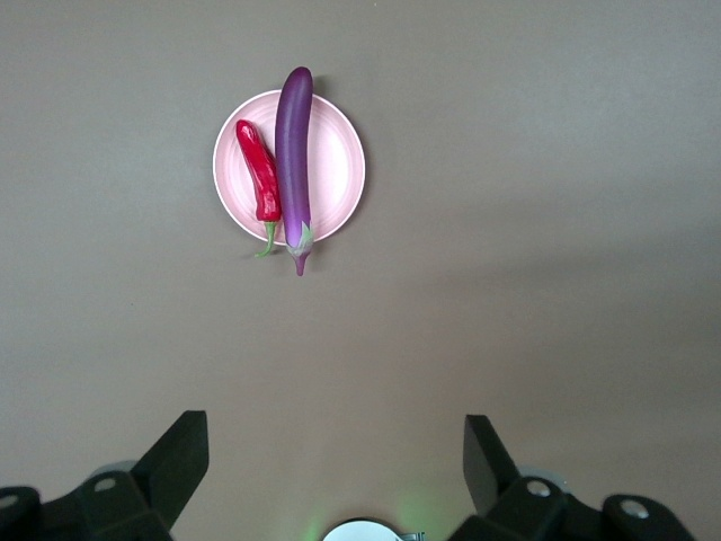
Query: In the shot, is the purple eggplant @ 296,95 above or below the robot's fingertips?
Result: above
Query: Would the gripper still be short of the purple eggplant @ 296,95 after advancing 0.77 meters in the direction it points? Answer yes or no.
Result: no
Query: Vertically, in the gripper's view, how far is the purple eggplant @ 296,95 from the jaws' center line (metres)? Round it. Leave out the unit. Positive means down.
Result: -0.24
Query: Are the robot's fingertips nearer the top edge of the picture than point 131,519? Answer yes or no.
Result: yes
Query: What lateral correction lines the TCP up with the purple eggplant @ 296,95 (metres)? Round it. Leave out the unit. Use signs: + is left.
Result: 0.07
